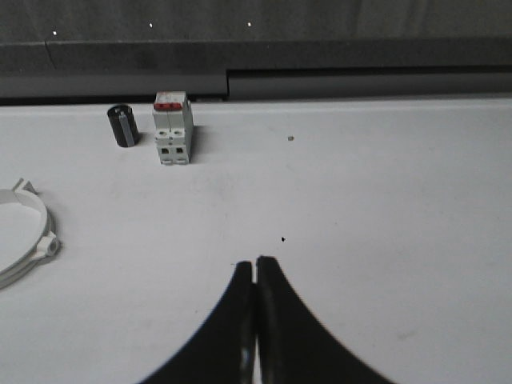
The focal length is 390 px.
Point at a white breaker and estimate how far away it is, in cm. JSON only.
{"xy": [171, 107], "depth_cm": 44.3}
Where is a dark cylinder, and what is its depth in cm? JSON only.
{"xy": [120, 115], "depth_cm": 47.8}
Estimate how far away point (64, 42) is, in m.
0.499
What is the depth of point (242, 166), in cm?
48.0
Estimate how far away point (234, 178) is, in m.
0.466
